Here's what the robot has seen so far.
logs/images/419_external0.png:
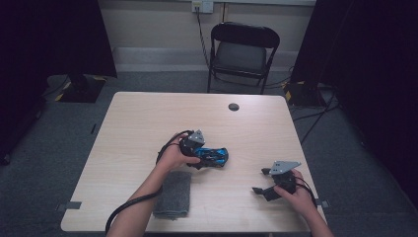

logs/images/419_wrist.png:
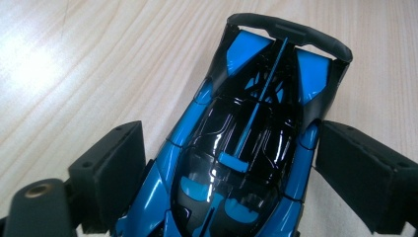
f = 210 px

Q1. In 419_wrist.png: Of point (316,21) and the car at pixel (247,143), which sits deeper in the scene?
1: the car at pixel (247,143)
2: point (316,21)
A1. 2

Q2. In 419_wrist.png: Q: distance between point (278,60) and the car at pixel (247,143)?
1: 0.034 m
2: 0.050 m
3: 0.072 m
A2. 2

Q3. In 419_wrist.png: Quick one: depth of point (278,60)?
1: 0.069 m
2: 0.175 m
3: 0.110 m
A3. 3

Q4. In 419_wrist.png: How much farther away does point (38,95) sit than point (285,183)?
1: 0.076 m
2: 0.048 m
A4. 2

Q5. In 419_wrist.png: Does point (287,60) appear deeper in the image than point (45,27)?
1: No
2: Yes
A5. 1

